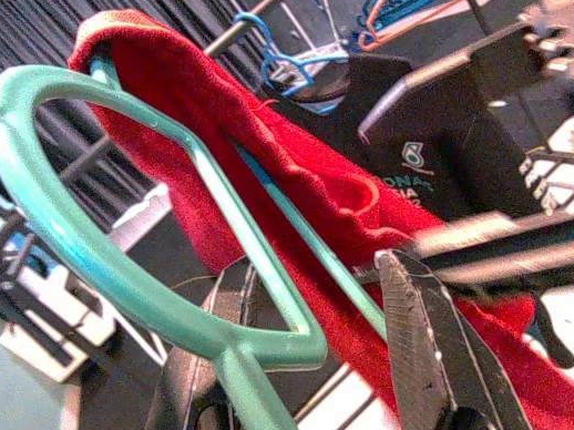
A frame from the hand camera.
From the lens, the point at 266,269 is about 98 mm away.
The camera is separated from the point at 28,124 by 69 mm.
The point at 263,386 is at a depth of 67 mm.
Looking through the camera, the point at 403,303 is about 89 mm away.
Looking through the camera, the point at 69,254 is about 61 mm away.
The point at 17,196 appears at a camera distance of 62 mm.
